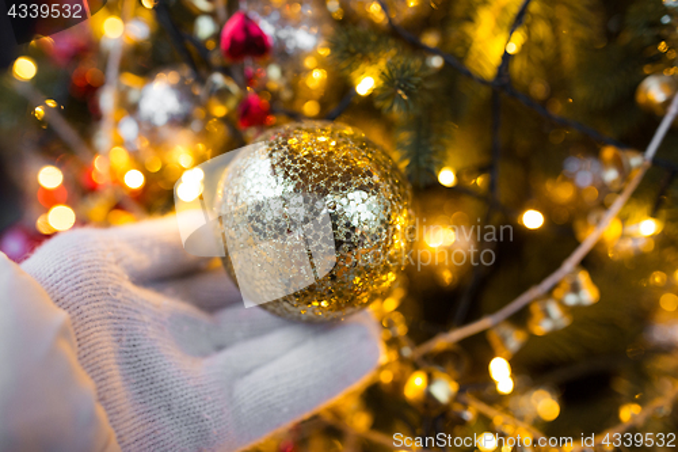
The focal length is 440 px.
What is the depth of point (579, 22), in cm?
27.8
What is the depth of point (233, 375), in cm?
27.1
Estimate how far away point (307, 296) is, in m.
0.202
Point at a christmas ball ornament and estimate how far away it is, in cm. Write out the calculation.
Location: (313, 220)
Opposite edges: (303, 124), (326, 319)
Span in pixels = √((326 - 303)² + (319 - 124)²) = 196 px
Actual span ≈ 8.8 cm
Distance from the camera = focal length × actual span / span in pixels = 440 × 8.8 / 196 = 19.8 cm
